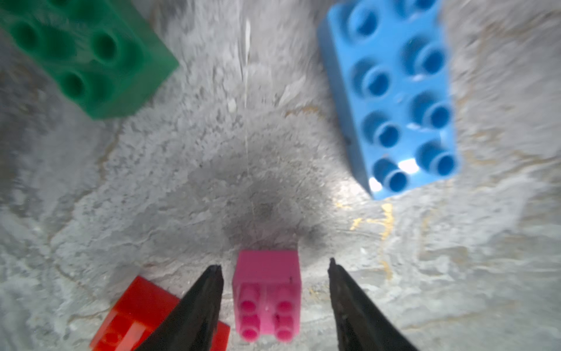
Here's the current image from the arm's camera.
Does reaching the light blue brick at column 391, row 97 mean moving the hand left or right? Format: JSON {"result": "right"}
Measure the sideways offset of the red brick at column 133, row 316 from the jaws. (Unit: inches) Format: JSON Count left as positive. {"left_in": 2.8}
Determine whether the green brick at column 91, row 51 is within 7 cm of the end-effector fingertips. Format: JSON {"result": false}
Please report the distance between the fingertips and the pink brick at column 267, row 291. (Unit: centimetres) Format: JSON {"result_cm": 1.0}
